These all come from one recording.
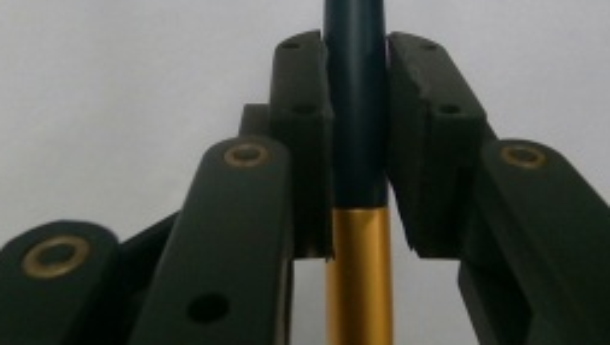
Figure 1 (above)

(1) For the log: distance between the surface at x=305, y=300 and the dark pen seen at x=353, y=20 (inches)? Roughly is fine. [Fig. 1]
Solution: 4
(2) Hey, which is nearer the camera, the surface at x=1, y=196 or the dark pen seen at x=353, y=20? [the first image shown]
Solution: dark pen seen at x=353, y=20
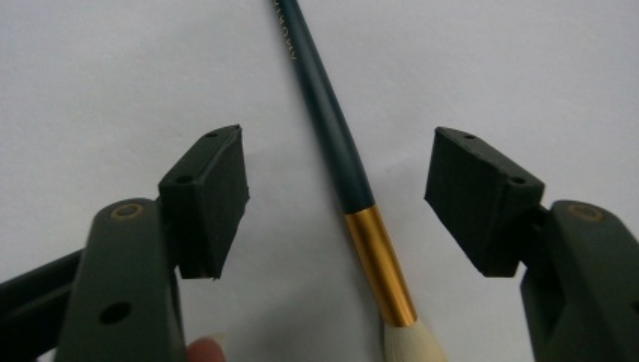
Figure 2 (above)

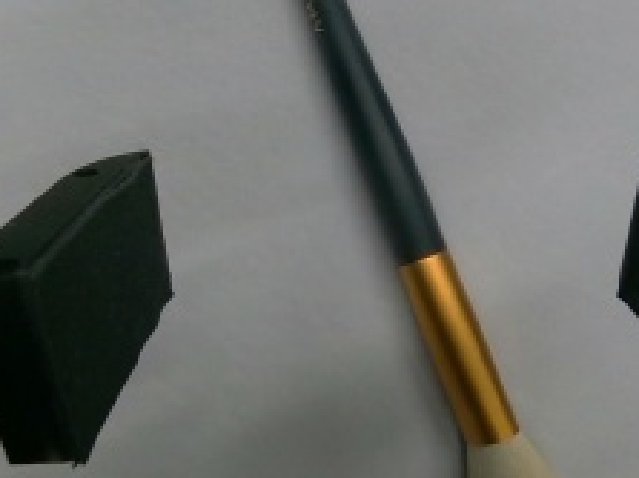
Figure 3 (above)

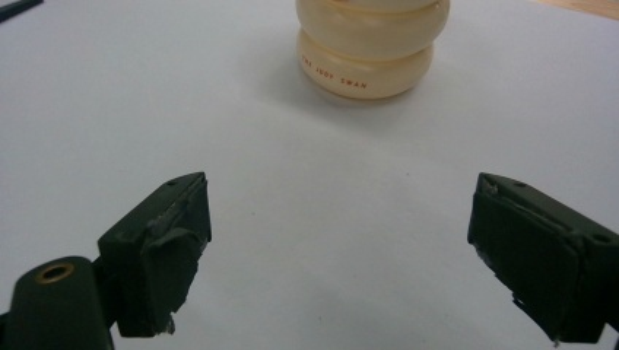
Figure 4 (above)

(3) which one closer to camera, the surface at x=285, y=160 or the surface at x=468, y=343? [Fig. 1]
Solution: surface at x=285, y=160
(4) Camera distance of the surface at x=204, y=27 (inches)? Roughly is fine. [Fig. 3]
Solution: 6
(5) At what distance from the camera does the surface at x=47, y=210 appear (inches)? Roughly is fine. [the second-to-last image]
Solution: 3
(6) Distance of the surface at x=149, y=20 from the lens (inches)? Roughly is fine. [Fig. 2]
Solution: 5
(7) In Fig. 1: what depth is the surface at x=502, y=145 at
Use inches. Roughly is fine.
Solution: 3
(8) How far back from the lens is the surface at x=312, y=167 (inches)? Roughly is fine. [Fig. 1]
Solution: 3
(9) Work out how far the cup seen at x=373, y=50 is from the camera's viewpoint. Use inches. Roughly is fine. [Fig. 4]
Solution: 8
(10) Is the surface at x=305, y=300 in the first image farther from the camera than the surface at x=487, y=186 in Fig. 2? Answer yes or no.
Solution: yes
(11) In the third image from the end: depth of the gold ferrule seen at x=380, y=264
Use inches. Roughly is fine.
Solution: 5
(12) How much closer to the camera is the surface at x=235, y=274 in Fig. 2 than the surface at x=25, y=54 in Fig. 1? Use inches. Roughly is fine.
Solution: 2
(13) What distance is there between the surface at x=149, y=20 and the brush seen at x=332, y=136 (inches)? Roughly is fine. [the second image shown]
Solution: 3
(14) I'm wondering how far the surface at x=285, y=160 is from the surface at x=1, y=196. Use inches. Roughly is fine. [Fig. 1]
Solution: 5
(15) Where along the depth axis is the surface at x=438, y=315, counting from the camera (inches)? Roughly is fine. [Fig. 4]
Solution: 6
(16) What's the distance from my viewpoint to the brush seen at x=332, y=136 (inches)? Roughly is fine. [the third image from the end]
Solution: 5
